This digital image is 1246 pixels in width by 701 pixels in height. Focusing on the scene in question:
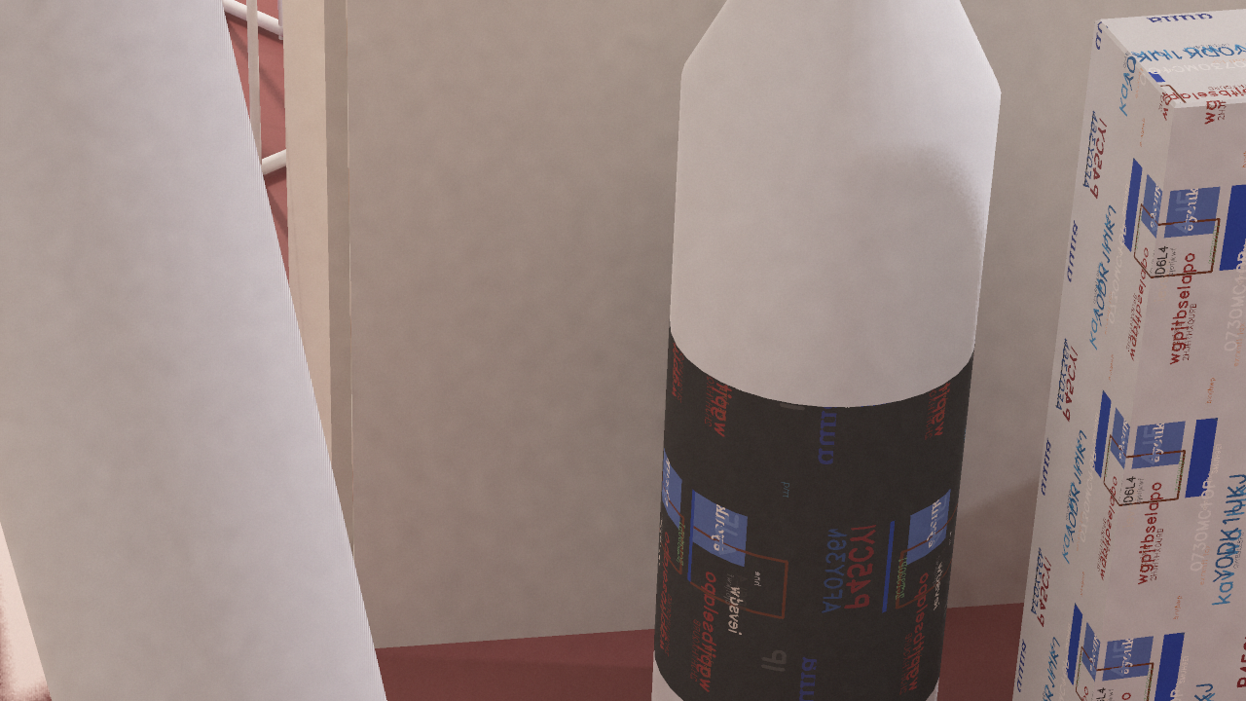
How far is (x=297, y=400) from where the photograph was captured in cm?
57.1

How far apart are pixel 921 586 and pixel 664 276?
0.132m

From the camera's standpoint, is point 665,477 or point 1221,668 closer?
point 1221,668

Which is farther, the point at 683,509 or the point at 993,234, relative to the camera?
the point at 993,234

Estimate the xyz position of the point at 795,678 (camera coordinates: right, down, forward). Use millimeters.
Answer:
(50, 95, 885)

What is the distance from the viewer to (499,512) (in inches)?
38.51

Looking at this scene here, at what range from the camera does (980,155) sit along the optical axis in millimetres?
822

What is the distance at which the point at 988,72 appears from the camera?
32.65 inches

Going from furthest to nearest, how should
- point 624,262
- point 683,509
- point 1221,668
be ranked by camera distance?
point 624,262 > point 683,509 > point 1221,668

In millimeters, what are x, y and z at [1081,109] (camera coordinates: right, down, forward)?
(141, -74, 939)

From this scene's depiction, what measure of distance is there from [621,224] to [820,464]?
0.123 metres

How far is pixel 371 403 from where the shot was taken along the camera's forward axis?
3.116 feet

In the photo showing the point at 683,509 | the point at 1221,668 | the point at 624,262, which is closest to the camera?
the point at 1221,668

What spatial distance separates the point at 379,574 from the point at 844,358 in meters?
0.217

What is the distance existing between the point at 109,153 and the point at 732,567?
379mm

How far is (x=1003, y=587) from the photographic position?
1028mm

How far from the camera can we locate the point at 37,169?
1.727ft

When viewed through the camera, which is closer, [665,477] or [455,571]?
[665,477]

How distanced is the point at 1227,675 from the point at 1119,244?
0.436 ft

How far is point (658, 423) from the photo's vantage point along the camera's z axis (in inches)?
38.23

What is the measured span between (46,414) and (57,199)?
0.140 ft

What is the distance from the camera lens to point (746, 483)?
0.858 meters

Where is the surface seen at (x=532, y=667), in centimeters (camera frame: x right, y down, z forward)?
(-2.9, 10.3, 99.1)
